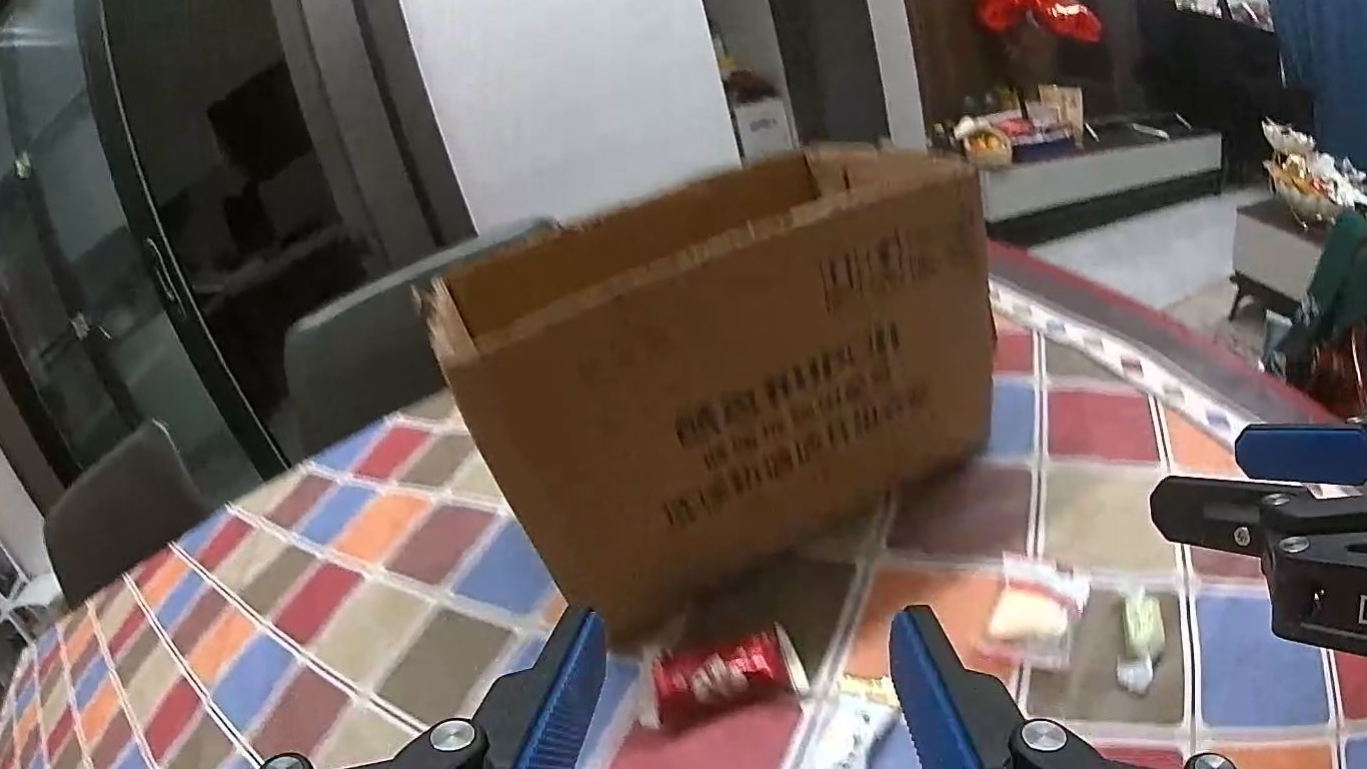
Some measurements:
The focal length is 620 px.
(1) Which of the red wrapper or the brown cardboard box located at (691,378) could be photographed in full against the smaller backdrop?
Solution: the red wrapper
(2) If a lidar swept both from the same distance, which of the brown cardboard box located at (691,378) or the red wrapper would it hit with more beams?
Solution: the brown cardboard box
